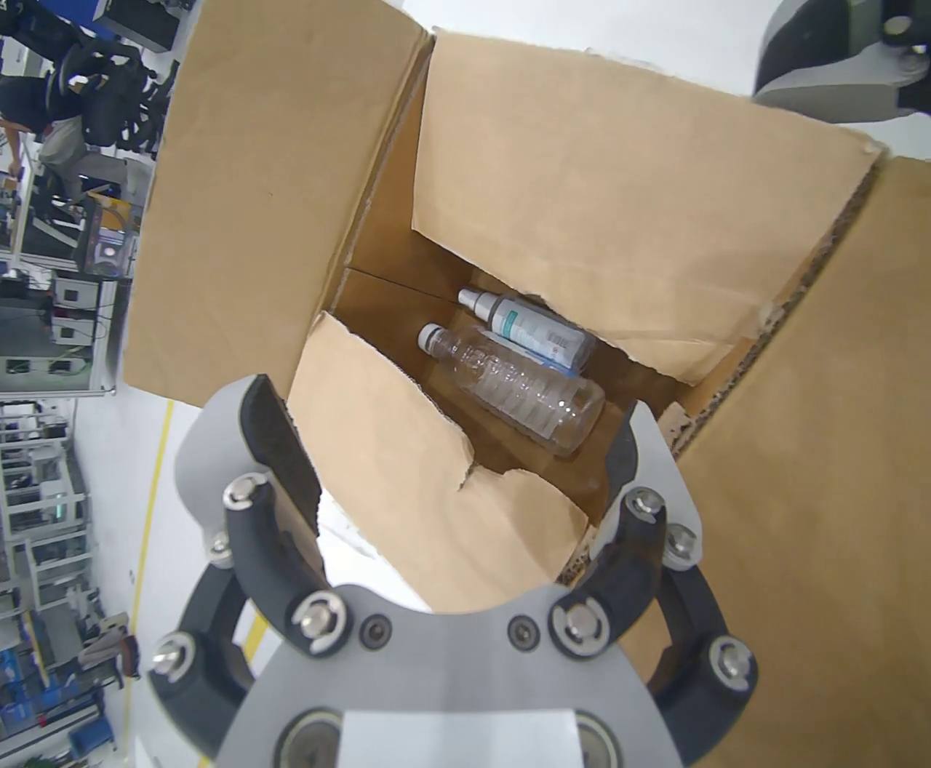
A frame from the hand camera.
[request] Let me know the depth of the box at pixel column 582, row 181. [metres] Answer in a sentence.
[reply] The box at pixel column 582, row 181 appears at a camera distance of 0.180 metres.
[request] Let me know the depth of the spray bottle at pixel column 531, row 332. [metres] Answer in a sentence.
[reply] The spray bottle at pixel column 531, row 332 appears at a camera distance of 0.300 metres.
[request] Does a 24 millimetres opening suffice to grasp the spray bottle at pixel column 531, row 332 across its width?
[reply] no
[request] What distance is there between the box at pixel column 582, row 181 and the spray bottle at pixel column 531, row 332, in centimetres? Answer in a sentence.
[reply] The straight-line distance between the box at pixel column 582, row 181 and the spray bottle at pixel column 531, row 332 is 13.5 centimetres.
